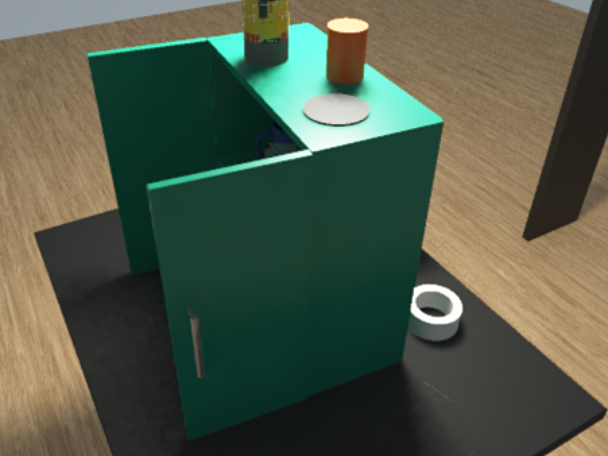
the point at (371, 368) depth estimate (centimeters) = 113
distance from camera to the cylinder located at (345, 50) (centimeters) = 91
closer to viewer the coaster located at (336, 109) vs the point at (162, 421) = coaster located at (336, 109)
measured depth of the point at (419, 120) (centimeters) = 85
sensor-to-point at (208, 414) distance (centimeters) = 99
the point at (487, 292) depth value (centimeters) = 258
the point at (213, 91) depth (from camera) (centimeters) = 114
